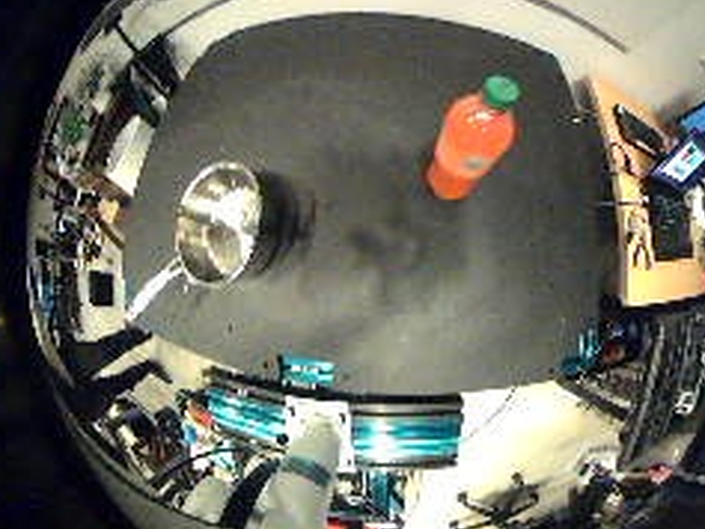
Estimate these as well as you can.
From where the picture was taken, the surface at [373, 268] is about 35.4 centimetres away.
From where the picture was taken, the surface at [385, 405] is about 42.7 centimetres away.
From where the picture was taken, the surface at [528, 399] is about 90.8 centimetres away.
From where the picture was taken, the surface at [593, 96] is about 28.1 centimetres away.
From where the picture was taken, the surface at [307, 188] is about 38.9 centimetres away.
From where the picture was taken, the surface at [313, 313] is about 36.8 centimetres away.
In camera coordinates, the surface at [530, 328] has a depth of 29.3 centimetres.
